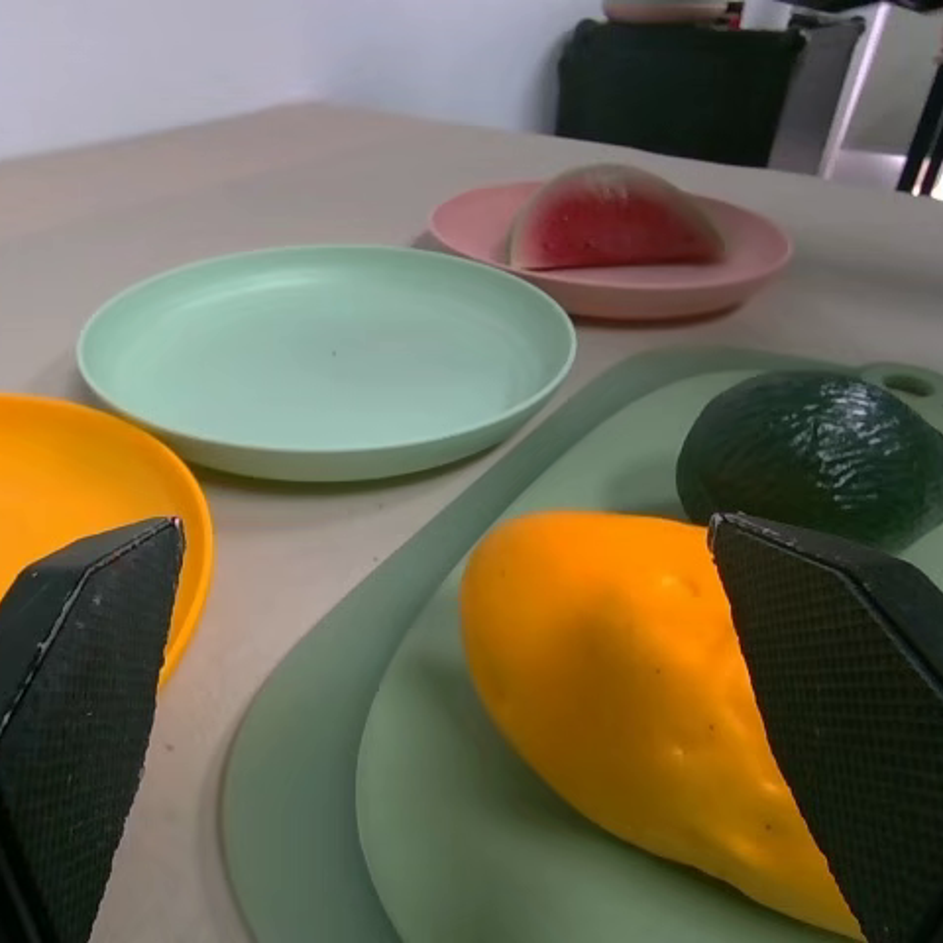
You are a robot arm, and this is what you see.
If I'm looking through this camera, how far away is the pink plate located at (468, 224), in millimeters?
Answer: 438 millimeters.
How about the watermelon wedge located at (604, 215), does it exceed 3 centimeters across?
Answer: Yes.
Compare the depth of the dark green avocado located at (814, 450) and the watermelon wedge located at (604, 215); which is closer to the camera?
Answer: The dark green avocado.
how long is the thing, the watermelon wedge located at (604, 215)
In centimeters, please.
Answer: 9.5 centimeters.
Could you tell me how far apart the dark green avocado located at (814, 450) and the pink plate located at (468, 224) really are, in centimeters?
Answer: 29.6 centimeters.
